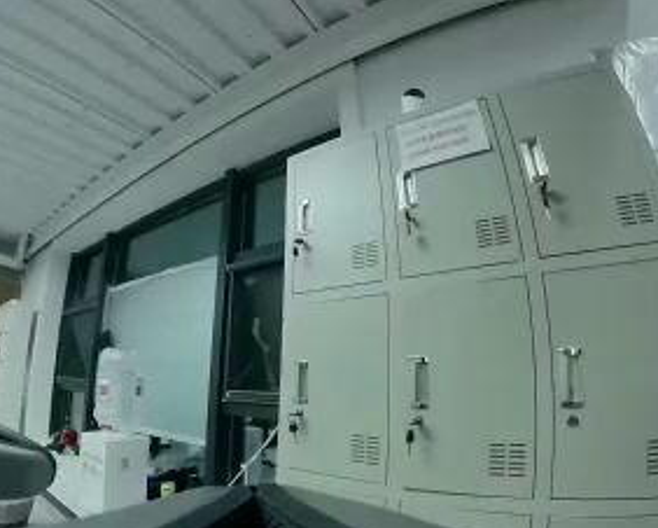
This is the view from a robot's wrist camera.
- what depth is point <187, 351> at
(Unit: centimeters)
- 217.7 cm.
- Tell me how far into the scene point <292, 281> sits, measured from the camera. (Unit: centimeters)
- 94.9 cm.
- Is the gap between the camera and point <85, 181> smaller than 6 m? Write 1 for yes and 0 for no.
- 1
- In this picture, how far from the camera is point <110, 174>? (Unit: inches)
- 104.0 in.
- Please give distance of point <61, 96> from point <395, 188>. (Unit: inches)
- 90.1 in.
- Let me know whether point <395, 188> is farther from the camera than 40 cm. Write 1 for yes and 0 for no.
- 1
